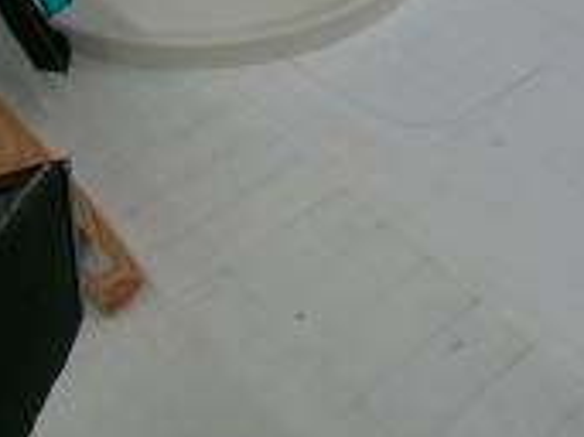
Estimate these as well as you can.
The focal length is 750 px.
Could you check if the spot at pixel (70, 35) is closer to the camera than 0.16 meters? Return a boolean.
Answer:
false
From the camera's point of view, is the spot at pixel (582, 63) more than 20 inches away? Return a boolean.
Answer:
false
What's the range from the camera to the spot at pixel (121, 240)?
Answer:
I'd estimate 238 millimeters.
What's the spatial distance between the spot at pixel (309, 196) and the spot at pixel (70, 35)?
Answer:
About 132 millimeters, straight-line.
